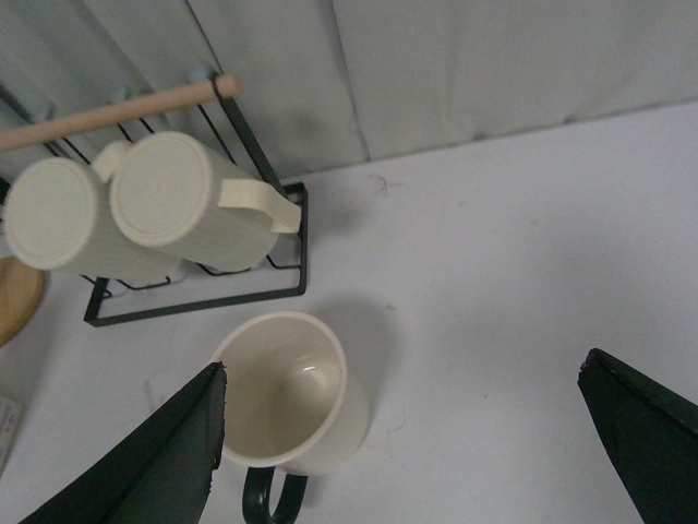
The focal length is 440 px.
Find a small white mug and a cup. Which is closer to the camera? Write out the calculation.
Small white mug: at (61, 228), depth ≈ 27.6 cm
Cup: at (297, 404), depth ≈ 33.8 cm
Compare the depths: 27.6 < 33.8
Answer: small white mug
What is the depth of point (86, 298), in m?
0.453
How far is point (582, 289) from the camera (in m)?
0.337
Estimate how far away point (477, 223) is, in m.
0.392
